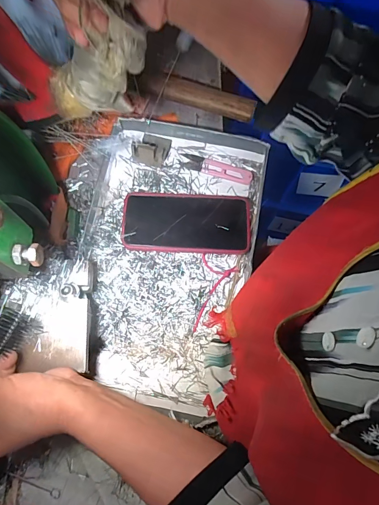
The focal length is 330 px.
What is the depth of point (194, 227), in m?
0.411
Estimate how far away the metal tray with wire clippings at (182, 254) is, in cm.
41.2
